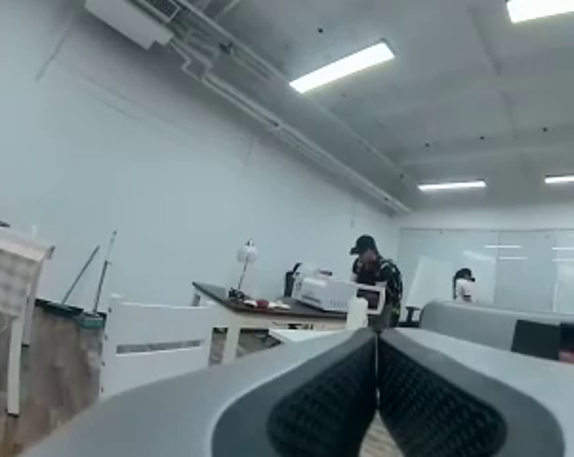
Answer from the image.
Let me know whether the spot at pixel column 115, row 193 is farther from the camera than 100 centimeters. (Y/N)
Y
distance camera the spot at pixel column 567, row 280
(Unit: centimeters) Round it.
318 centimeters
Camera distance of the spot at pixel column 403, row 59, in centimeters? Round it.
287 centimeters
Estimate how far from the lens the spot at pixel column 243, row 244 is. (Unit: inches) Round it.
157 inches
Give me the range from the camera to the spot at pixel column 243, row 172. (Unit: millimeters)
3912 millimeters
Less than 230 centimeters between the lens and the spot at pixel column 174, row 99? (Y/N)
N
